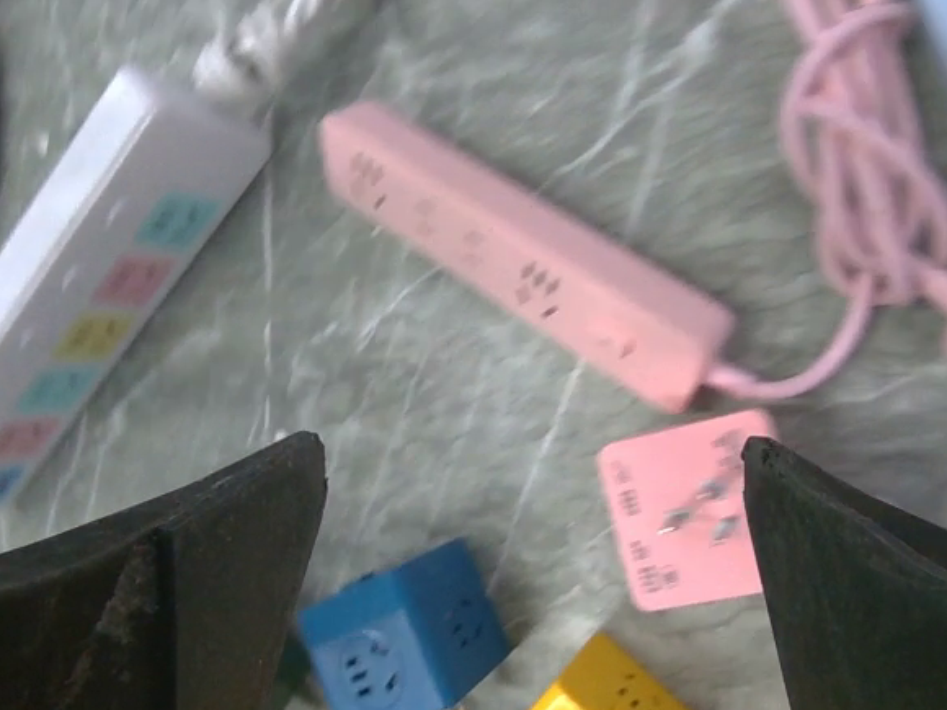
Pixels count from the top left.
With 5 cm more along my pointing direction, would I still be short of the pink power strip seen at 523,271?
Yes.
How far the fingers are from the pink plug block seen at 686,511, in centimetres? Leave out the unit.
11
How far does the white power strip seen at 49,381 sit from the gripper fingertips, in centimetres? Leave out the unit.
36
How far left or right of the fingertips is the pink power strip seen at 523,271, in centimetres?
left by 1
